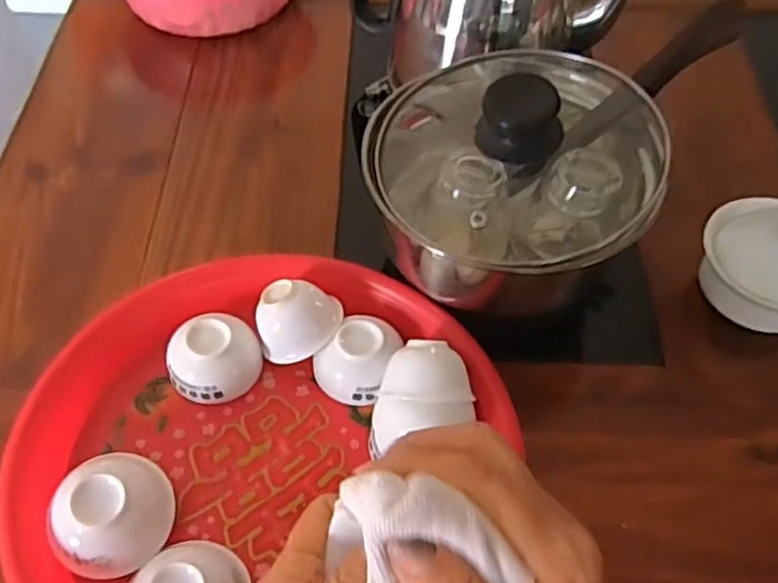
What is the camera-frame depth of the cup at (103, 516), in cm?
34.9
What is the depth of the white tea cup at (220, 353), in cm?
40.7
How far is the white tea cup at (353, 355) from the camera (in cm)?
40.5
